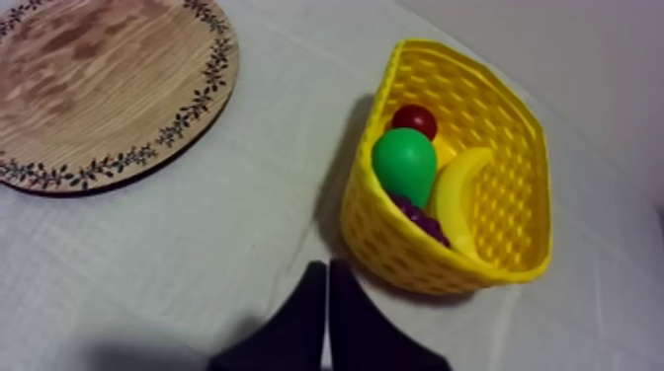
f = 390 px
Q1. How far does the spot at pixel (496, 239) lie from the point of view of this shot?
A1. 33.9 centimeters

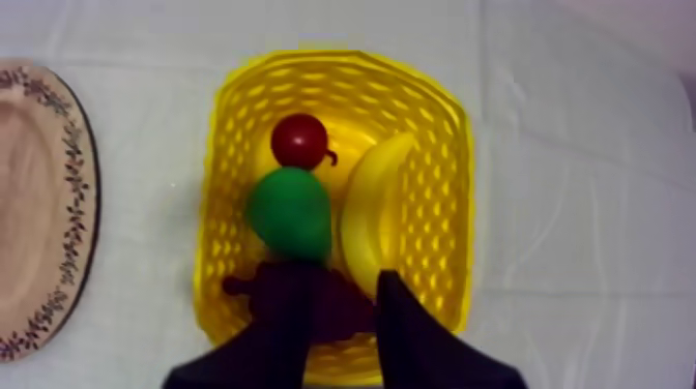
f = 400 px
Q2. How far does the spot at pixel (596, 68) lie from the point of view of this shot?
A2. 45.5 centimeters

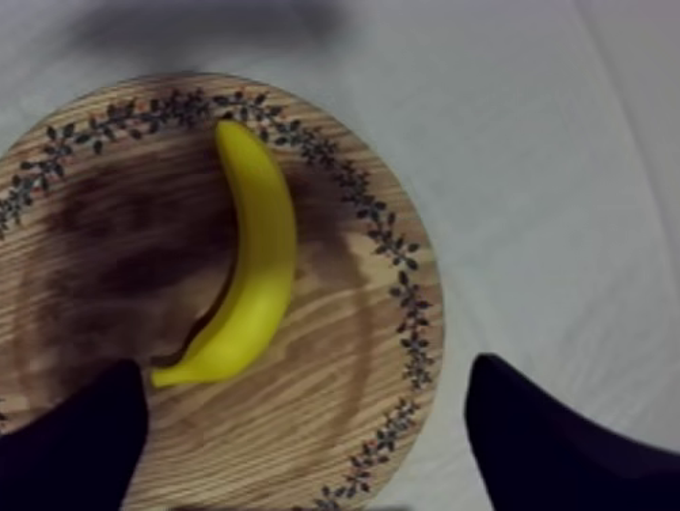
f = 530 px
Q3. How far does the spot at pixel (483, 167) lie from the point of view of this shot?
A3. 33.4 centimeters

